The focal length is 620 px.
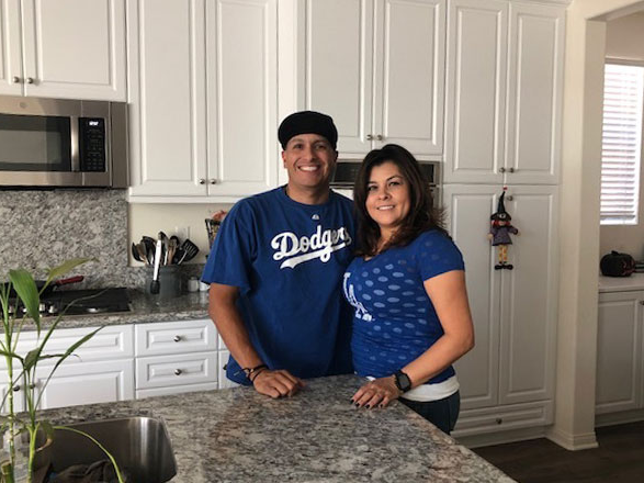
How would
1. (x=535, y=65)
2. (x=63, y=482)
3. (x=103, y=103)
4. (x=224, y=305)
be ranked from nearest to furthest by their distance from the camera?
(x=63, y=482)
(x=224, y=305)
(x=103, y=103)
(x=535, y=65)

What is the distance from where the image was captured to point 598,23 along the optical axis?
3.46 meters

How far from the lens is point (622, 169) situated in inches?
177

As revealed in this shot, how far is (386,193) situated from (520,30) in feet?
7.43

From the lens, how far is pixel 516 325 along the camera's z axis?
11.7 ft

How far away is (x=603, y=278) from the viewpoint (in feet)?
13.3

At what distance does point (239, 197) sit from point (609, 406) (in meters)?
2.62

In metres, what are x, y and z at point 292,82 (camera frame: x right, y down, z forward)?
(-0.15, -0.78, 3.07)

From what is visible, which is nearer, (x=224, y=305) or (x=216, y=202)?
(x=224, y=305)

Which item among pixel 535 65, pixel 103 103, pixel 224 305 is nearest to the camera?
pixel 224 305

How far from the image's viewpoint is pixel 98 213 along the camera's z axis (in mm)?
3295

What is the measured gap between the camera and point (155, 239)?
133 inches

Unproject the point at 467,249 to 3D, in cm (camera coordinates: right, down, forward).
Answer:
(80, 5, 343)

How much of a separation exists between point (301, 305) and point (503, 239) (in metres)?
1.90

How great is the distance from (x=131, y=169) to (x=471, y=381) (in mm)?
2154

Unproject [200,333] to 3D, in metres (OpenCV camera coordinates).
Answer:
(-0.57, 0.43, 2.88)

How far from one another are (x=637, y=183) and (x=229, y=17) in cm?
317

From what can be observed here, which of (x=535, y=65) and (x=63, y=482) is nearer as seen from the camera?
(x=63, y=482)

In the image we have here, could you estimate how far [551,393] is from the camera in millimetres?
3697

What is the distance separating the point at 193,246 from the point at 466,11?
6.37ft

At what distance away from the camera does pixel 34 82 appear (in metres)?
2.82

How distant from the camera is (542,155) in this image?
3567mm
